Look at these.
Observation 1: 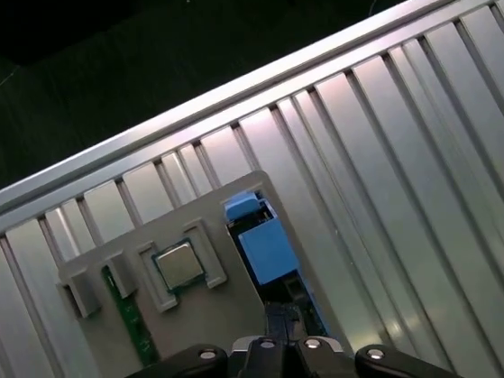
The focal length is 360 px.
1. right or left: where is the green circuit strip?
Left.
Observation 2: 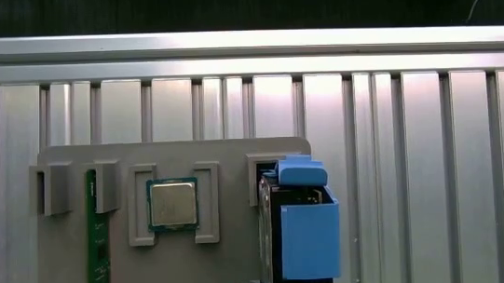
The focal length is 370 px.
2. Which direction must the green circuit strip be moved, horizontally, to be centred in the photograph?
Right.
